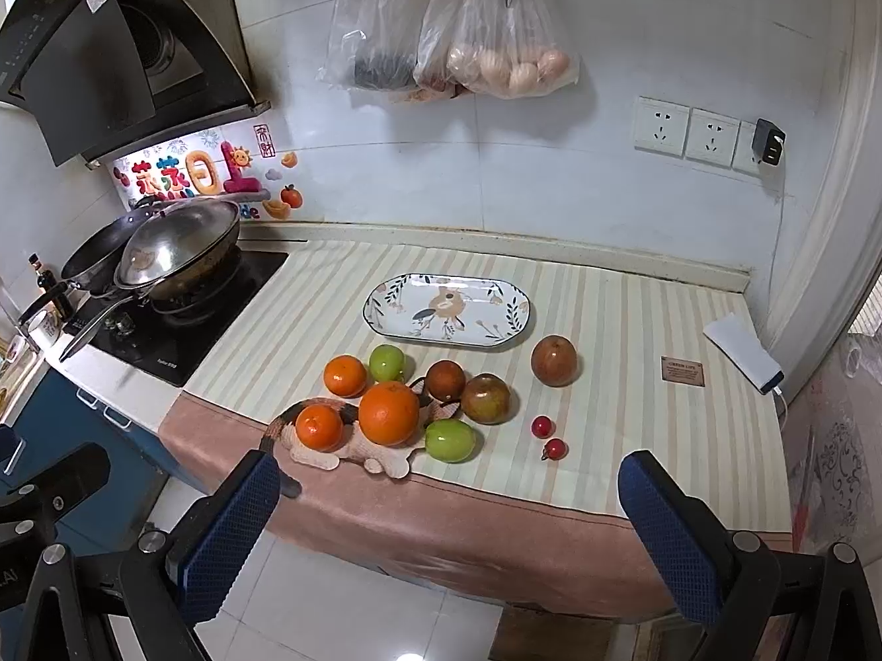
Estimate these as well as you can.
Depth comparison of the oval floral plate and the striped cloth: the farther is the oval floral plate.
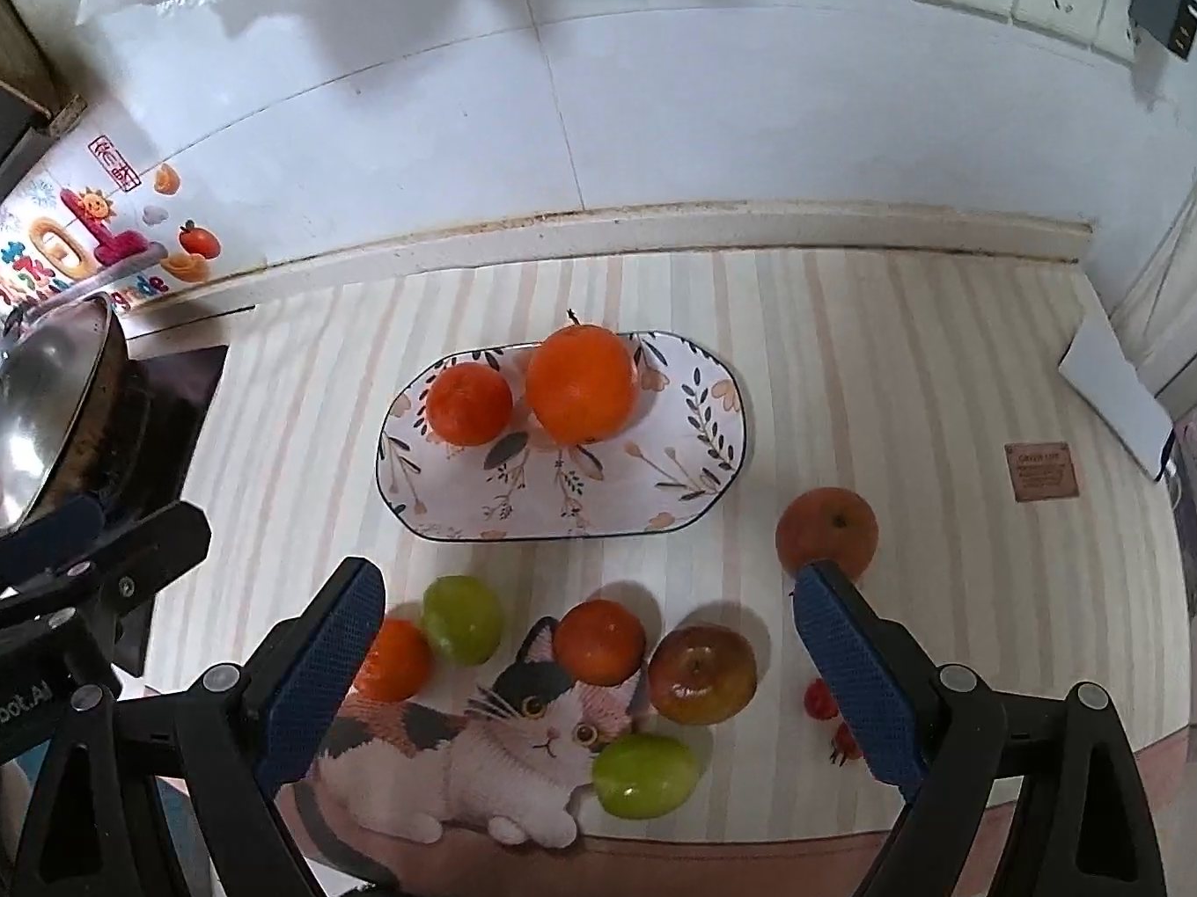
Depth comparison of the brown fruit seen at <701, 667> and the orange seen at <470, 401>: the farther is the orange.
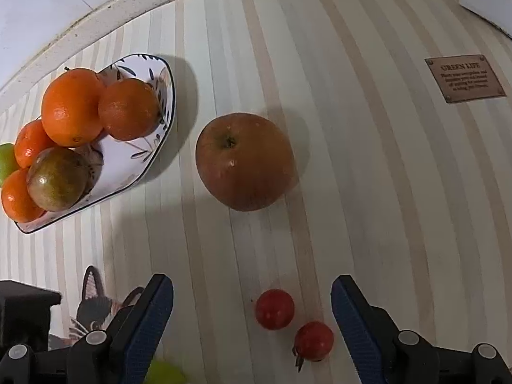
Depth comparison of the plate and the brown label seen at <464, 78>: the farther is the plate.
